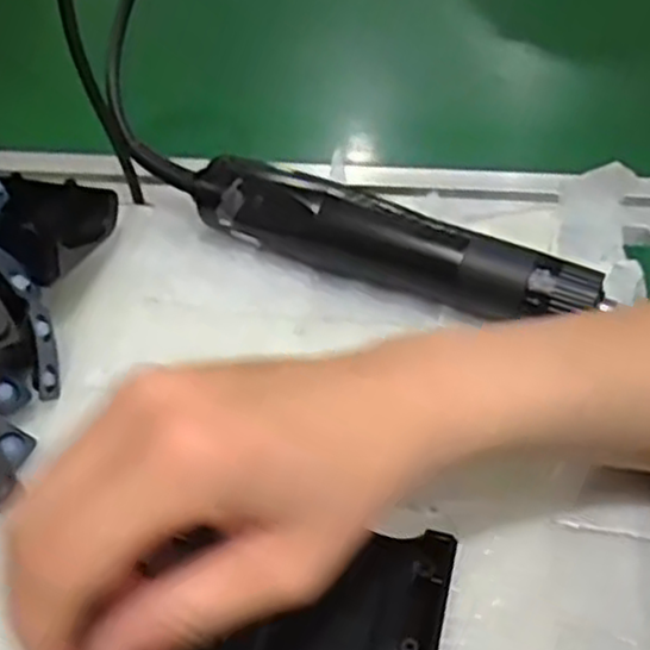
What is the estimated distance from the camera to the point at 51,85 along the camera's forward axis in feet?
4.376

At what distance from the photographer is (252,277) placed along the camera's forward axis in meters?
0.432

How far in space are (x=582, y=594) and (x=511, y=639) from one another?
0.112ft

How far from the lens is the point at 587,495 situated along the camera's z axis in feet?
1.121

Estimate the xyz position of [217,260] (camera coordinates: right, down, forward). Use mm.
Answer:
(-54, -30, 440)

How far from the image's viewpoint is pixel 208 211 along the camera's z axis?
434 millimetres

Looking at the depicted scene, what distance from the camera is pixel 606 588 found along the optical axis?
31.4cm

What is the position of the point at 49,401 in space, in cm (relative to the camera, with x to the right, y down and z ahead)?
(-12.1, 3.5, 37.9)

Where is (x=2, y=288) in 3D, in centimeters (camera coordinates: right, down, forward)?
(-13.5, -1.3, 37.1)

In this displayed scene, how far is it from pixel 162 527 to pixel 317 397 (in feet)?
0.188

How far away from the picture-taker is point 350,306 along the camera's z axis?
418mm

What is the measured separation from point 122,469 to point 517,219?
29.9 centimetres

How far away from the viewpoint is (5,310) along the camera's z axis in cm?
36.2

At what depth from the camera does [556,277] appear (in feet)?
1.270

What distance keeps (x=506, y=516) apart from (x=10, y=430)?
8.35 inches

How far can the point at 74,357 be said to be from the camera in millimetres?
401
